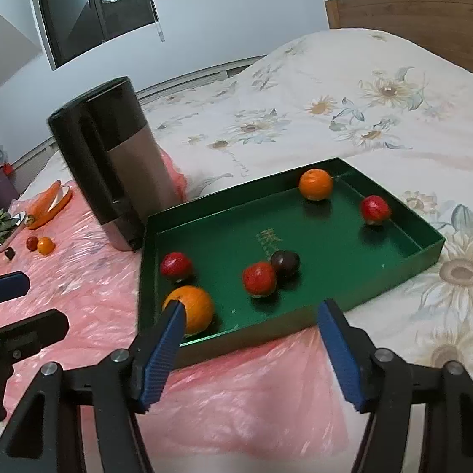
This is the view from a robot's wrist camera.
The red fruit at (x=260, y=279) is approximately 3.0 cm in width.
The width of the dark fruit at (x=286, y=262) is 2.8 cm.
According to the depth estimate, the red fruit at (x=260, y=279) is 22.5 cm from the camera.
